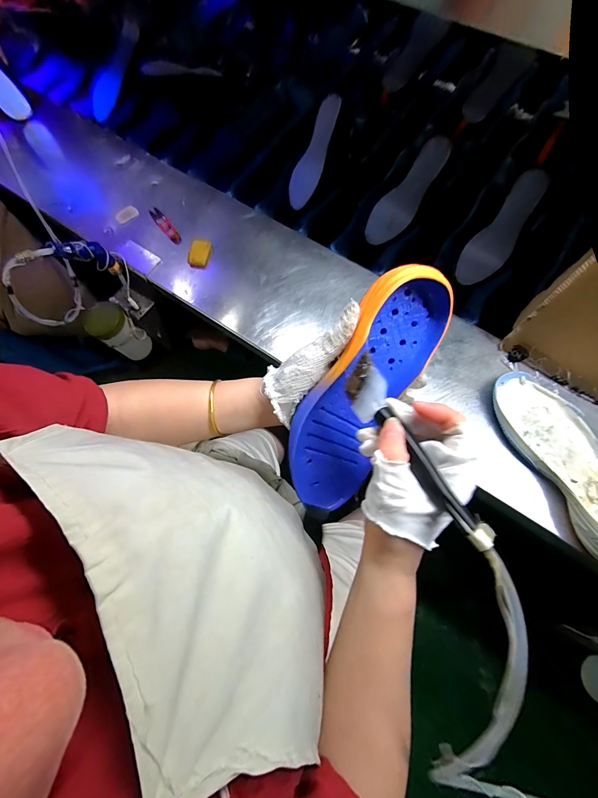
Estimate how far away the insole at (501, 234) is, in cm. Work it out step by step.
Opposite edges: (547, 175), (460, 284)
Real size across the line of sight ≈ 26.1 cm
Size in the image = √((547 − 460)² + (284 − 175)²) = 139 px
Focal length ≈ 330 px
Depth = focal length × real size ÷ size in the image = 330 × 26.1 ÷ 139 = 62.0 cm
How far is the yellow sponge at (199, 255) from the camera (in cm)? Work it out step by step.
Opposite edges: (199, 239), (199, 269)
Real size across the line of sight ≈ 5.6 cm
Size in the image = 269 − 239 = 30 px
Depth = focal length × real size ÷ size in the image = 330 × 5.6 ÷ 30 = 61.6 cm
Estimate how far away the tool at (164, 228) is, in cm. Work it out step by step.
Opposite edges: (150, 209), (180, 243)
Real size across the line of sight ≈ 8.8 cm
Size in the image = √((180 − 150)² + (243 − 209)²) = 45 px
Depth = focal length × real size ÷ size in the image = 330 × 8.8 ÷ 45 = 64.5 cm
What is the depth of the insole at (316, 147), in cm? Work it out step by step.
Opposite edges: (337, 95), (293, 208)
Real size across the line of sight ≈ 25.6 cm
Size in the image = √((337 − 293)² + (208 − 95)²) = 121 px
Depth = focal length × real size ÷ size in the image = 330 × 25.6 ÷ 121 = 69.8 cm
